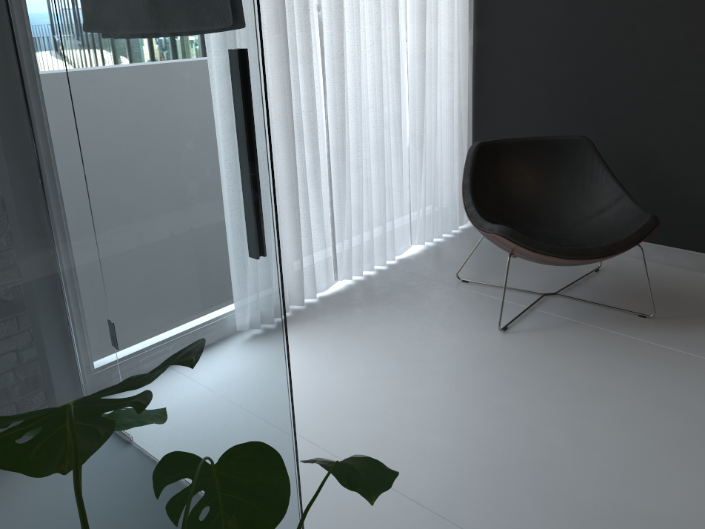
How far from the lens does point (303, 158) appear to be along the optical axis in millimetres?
2904

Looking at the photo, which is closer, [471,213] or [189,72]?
[189,72]

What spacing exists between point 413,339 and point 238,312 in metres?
1.52

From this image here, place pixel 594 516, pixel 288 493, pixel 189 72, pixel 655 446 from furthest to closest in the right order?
1. pixel 655 446
2. pixel 594 516
3. pixel 189 72
4. pixel 288 493

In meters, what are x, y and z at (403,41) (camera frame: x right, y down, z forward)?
(0.26, -1.13, 3.25)

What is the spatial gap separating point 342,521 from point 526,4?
2.79 m

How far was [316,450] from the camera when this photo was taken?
214 centimetres

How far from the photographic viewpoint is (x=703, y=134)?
3.04 metres

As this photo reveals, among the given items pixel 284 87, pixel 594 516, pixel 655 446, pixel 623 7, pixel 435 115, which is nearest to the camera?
pixel 594 516

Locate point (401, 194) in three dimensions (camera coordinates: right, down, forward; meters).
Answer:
(0.26, -0.37, 3.47)

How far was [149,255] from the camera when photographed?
3.80 feet

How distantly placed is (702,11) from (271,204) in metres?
2.54

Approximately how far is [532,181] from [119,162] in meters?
2.48

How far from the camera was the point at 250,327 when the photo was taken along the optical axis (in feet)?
4.51

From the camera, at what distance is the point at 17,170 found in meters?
0.96

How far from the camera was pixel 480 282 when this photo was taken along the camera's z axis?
324 cm

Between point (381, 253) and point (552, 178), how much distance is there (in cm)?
95

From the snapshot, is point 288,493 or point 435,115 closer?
point 288,493

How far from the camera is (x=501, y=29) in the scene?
3552 millimetres

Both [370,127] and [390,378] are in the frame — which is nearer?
[390,378]

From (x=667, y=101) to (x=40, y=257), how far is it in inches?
118

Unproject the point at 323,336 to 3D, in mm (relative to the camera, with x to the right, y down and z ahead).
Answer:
(-121, 306, 2835)

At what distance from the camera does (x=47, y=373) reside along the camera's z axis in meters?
1.07
